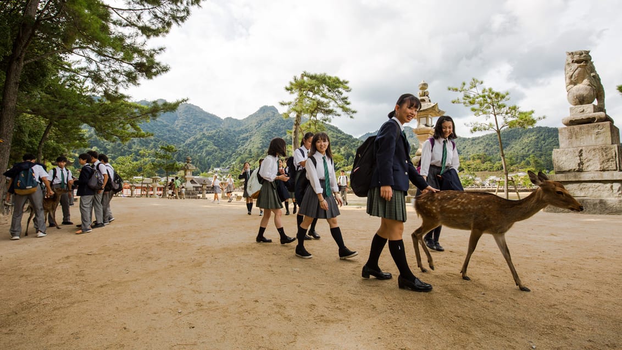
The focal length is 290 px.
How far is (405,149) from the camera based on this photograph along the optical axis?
2.95 meters

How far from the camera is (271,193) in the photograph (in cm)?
471

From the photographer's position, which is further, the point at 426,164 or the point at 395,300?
the point at 426,164

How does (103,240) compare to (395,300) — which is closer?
(395,300)

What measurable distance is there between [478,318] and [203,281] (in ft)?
8.30

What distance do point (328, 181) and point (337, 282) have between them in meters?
1.36

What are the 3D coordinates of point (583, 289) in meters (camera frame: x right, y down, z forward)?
(2.53, 1.07, 2.68)

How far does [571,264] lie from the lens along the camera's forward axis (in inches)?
137

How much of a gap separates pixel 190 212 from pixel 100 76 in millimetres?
5580

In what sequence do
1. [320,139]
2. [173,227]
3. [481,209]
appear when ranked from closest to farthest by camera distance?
[481,209] < [320,139] < [173,227]

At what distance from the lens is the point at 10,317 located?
225 centimetres

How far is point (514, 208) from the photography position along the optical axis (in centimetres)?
294

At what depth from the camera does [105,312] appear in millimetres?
2320

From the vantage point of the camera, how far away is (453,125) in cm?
418

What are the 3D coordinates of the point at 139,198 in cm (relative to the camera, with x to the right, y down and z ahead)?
(-1367, 184, 2292)

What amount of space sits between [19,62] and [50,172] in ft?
10.7

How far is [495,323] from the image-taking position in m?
2.06

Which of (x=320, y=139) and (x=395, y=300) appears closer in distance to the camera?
(x=395, y=300)

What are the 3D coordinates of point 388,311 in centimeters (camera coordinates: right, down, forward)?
(62, 108, 228)

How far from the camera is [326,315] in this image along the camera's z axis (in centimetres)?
224

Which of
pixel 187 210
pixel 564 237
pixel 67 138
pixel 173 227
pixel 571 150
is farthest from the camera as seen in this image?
pixel 67 138

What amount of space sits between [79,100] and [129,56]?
2563mm

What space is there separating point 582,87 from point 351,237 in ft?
28.6
